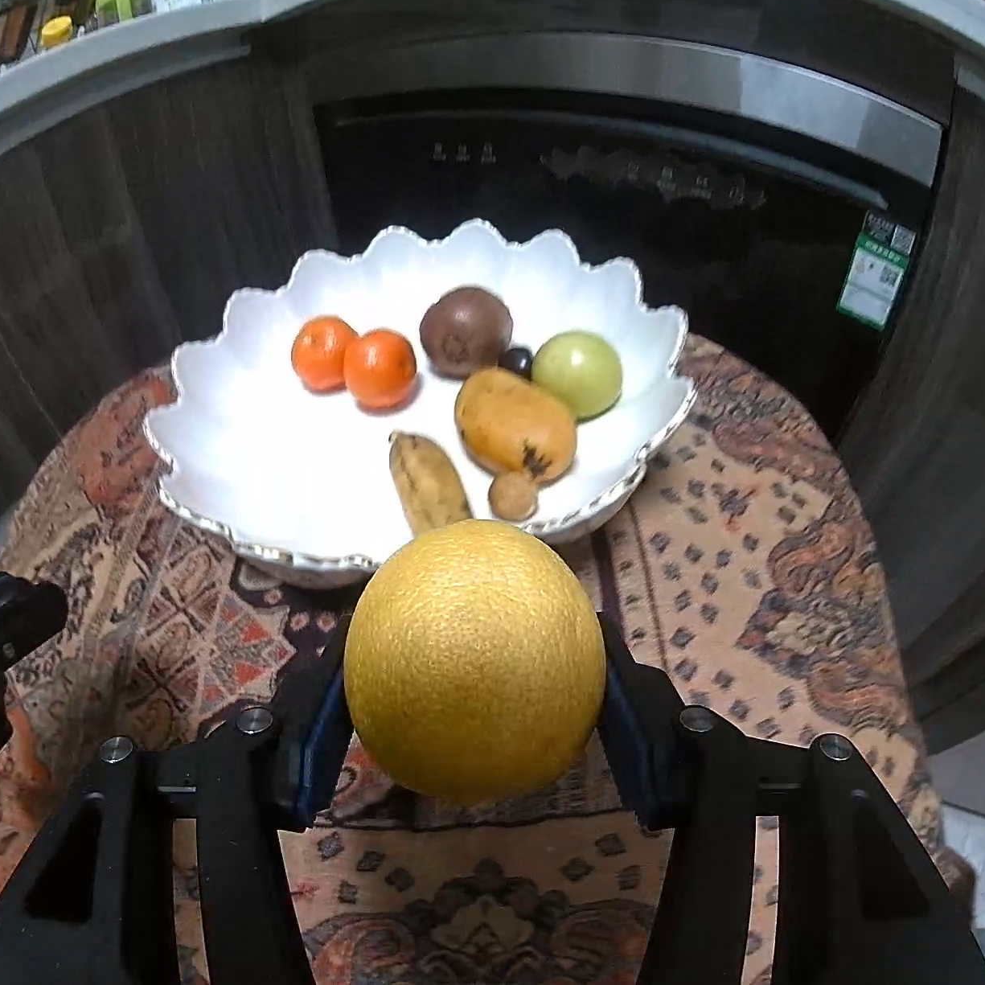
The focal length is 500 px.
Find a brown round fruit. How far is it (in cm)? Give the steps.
Pixel: (464, 330)
Opposite edges: (425, 349), (508, 311)
Span in the image = sqrt((508 - 425)^2 + (349 - 311)^2) = 91 px
Actual span ≈ 5.4 cm
Depth = focal length * actual span / span in the image = 500 * 5.4 / 91 = 29.7 cm
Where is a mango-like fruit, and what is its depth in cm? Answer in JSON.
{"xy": [514, 421], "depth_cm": 22.8}
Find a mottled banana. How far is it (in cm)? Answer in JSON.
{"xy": [427, 481], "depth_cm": 21.2}
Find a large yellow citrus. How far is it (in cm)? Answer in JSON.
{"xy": [473, 659], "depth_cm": 7.9}
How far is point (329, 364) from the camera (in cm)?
28.9
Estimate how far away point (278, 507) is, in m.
0.244
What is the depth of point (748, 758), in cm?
6.2
